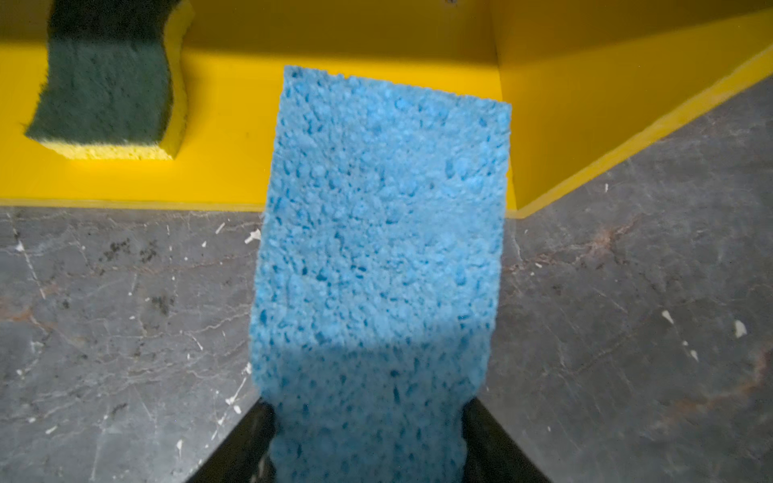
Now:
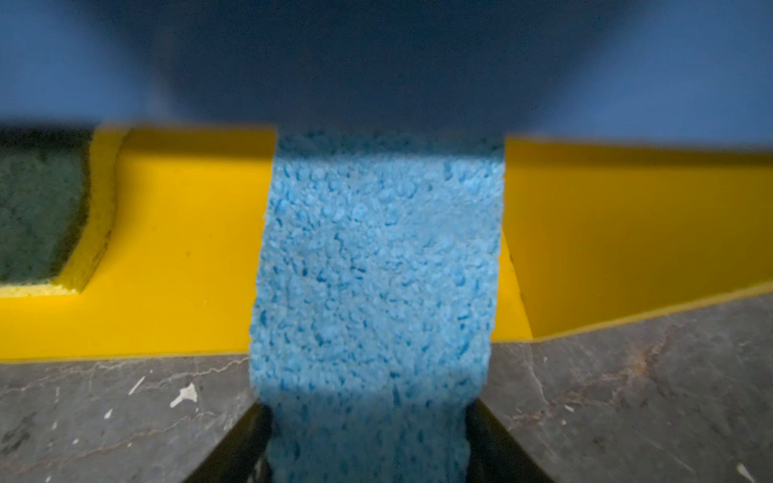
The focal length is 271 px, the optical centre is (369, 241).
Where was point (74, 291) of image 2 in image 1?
[170, 157]
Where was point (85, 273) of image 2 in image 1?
[176, 144]
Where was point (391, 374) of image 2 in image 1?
moved
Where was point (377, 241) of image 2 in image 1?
moved
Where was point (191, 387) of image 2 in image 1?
[257, 231]
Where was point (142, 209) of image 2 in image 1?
[208, 98]
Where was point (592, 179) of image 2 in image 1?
[576, 63]
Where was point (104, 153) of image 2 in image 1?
[173, 47]
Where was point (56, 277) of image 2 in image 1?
[161, 142]
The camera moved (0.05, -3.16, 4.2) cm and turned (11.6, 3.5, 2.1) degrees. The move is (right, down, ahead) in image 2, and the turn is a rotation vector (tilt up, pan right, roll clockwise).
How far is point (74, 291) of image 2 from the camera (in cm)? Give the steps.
Match in image 1: (170, 157)
Lens distortion: small
Without the rotation = (170, 157) rotated by (-11.6, -3.5, -2.1) degrees = (150, 219)
Shift in x = 150 − 74 = 76 px
Pixels from centre = 150 − 369 = -219 px
Depth = (focal length × move right − pixels from centre × move ahead) ÷ shift = (271 × 0.05 − (-219) × 4.2) ÷ 76 = (13.55 − (-919.8)) ÷ 76 = 933.35 ÷ 76 = 12.3 cm
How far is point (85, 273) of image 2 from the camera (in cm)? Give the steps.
Match in image 1: (176, 144)
Lens distortion: small
Without the rotation = (176, 144) rotated by (-11.6, -3.5, -2.1) degrees = (158, 207)
Shift in x = 158 − 85 = 73 px
Pixels from centre = 158 − 369 = -211 px
Depth = (focal length × move right − pixels from centre × move ahead) ÷ shift = (271 × 0.05 − (-211) × 4.2) ÷ 73 = (13.55 − (-886.2)) ÷ 73 = 899.75 ÷ 73 = 12.3 cm
